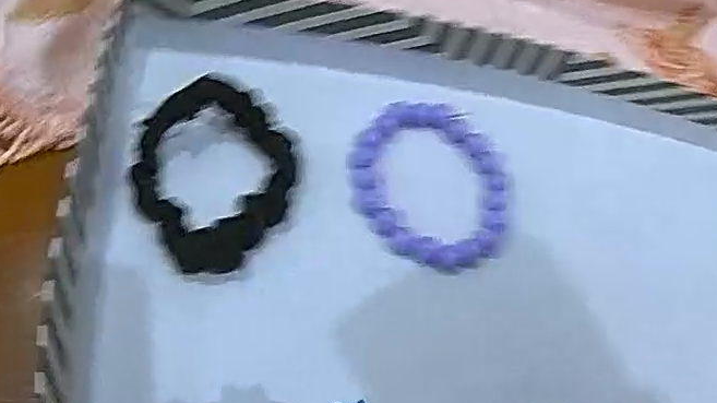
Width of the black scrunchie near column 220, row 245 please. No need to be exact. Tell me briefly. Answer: 6 cm, roughly.
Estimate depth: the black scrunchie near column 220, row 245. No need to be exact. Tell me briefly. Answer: Around 21 cm.
